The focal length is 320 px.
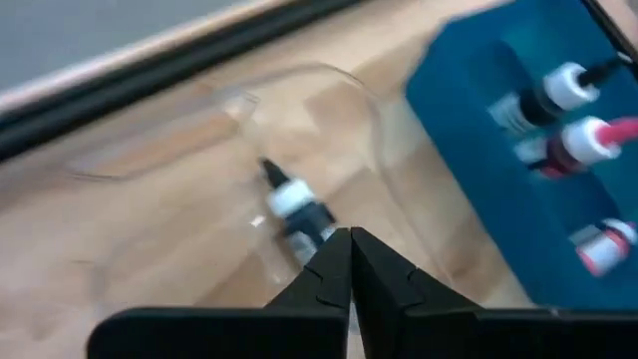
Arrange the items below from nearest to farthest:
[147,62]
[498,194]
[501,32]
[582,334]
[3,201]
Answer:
[582,334]
[3,201]
[147,62]
[498,194]
[501,32]

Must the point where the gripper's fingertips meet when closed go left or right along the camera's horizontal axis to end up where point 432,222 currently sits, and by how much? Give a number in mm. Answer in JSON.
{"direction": "right", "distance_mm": 80}

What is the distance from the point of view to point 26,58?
0.201 meters

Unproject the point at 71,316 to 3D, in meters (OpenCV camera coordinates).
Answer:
(-0.138, 0.074, 0.176)

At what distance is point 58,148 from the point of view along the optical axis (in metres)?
0.194

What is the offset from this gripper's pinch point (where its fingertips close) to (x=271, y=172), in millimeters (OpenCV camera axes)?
(-46, -26, 121)

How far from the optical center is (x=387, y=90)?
0.285 metres

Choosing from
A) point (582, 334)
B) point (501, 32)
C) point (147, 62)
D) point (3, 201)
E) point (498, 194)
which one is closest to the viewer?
point (582, 334)

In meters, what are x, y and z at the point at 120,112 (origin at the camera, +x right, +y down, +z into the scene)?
(-0.133, -0.046, 0.210)

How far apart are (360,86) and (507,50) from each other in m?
0.195

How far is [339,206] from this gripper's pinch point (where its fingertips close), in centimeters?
13.3

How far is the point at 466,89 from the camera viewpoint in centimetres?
22.8

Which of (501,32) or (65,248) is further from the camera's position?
(501,32)

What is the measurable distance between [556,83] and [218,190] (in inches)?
9.55

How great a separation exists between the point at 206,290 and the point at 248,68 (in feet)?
0.535

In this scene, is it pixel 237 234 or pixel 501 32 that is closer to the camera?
pixel 237 234

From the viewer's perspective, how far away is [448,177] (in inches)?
11.09

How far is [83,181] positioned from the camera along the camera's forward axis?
194 mm

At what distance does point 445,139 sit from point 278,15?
0.552 feet

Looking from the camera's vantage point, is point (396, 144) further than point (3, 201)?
Yes

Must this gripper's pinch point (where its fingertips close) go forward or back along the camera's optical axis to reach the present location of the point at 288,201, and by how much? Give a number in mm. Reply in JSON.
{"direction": "forward", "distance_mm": 108}

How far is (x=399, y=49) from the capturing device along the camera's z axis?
302mm

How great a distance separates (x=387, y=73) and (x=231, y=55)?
0.136m

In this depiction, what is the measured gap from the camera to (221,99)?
0.770ft

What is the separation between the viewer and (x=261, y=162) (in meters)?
0.232

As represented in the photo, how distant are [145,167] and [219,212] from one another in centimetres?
5.6

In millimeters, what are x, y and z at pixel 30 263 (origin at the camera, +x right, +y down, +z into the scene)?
(-161, 45, 176)
